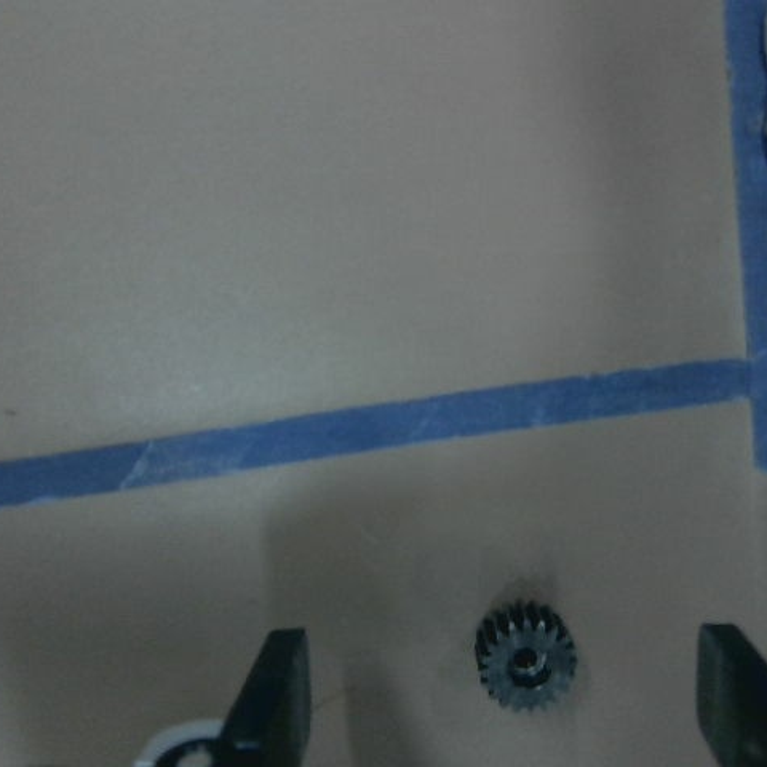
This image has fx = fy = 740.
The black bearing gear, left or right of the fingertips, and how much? Right: 0.6 cm
